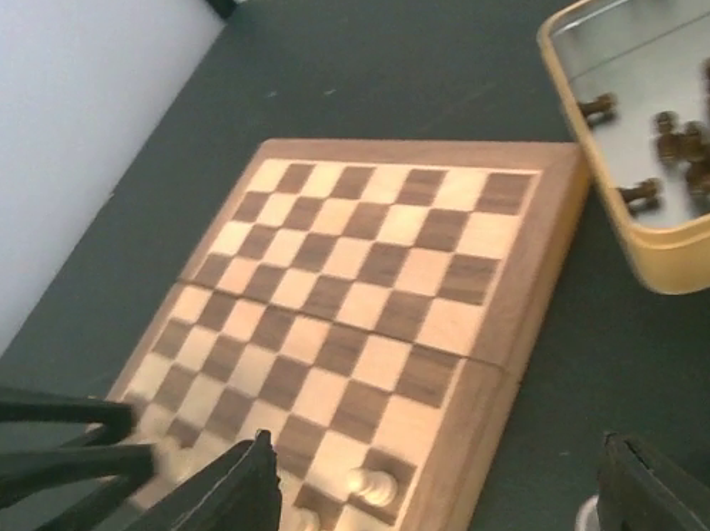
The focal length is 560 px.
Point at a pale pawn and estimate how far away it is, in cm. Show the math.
Location: (375, 486)
Edge pixels: (348, 484), (396, 492)
Apparent span = sqrt((396 - 348)^2 + (492 - 484)^2) = 49 px
Physical span: about 2.3 cm
Distance = focal length * physical span / apparent span = 560 * 2.3 / 49 = 26.3 cm
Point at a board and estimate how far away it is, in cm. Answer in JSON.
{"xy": [352, 312], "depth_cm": 33.8}
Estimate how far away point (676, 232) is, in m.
0.24
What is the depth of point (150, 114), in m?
0.74
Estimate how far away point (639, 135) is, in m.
0.34
